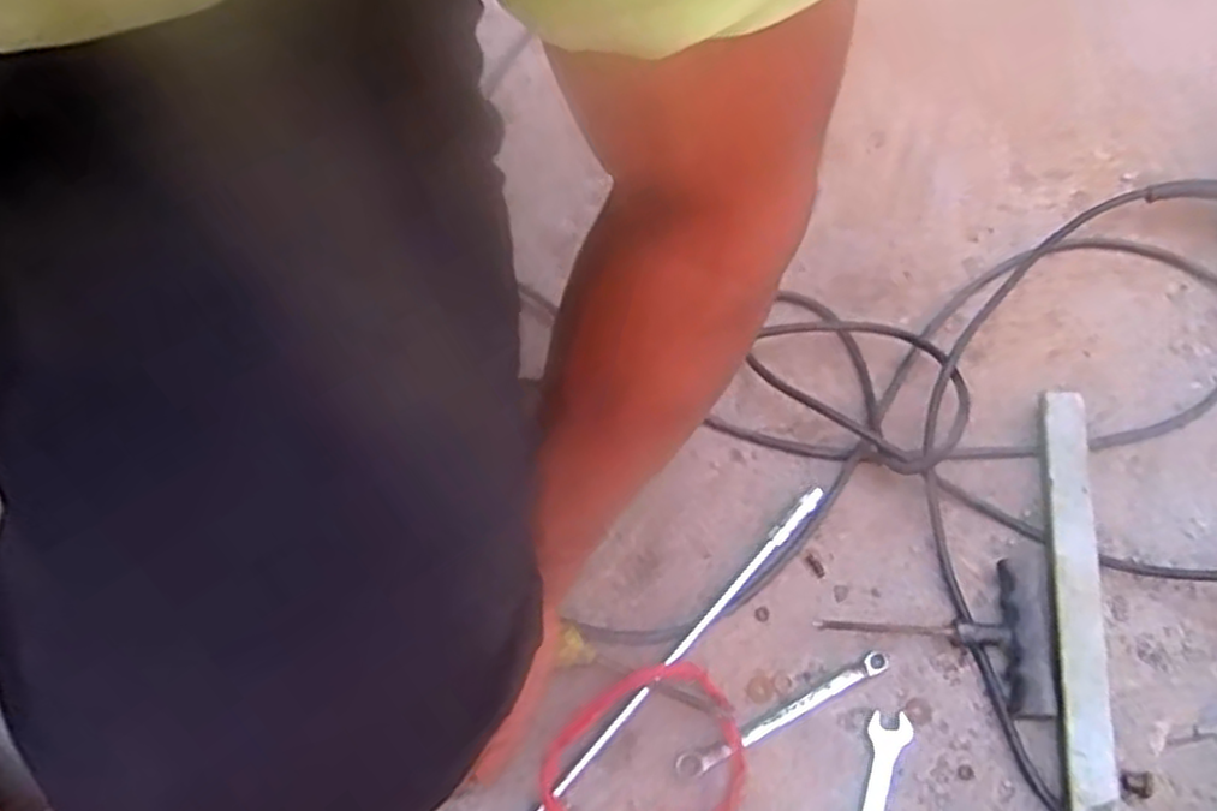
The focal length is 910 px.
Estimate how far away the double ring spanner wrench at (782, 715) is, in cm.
52.0
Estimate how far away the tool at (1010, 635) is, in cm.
54.5
